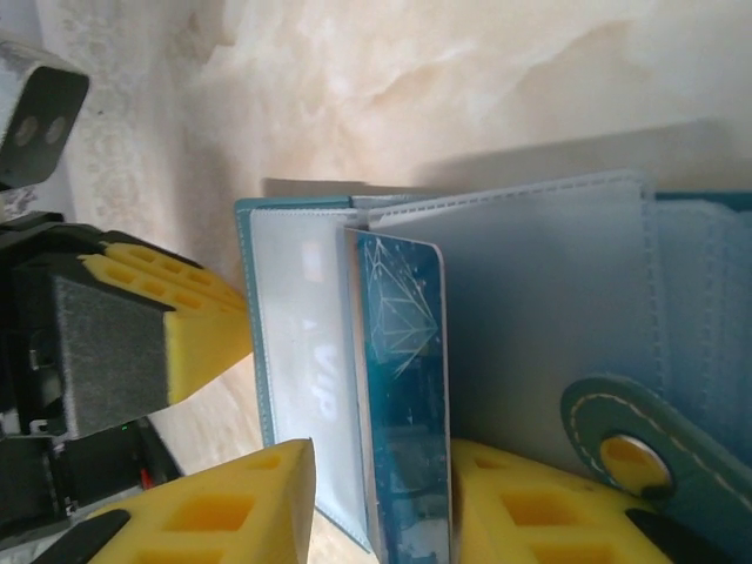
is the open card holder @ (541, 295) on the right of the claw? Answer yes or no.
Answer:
Yes
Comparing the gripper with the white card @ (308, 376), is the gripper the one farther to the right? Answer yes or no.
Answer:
Yes
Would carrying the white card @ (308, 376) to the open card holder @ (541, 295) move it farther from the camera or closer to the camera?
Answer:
Closer
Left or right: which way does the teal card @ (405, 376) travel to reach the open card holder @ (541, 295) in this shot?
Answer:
Right
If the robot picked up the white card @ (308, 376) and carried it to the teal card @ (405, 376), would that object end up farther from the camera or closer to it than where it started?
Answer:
Closer
